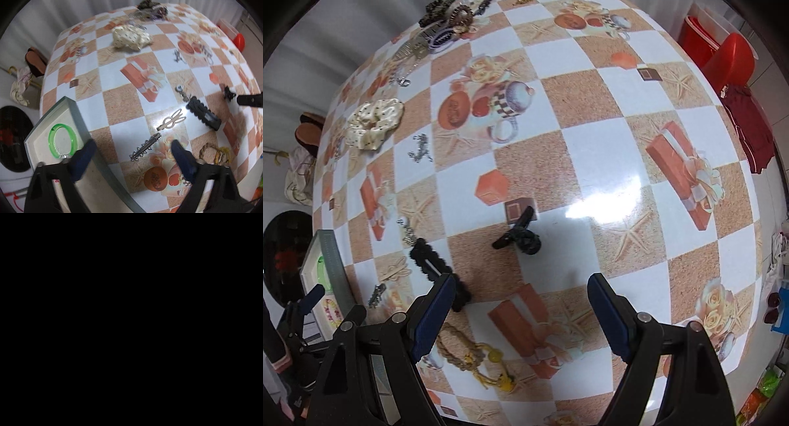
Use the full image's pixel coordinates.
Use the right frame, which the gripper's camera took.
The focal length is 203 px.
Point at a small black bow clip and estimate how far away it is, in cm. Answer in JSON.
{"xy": [521, 234], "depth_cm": 15.8}
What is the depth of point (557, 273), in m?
0.162
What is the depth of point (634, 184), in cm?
14.8
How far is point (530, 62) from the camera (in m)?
0.171
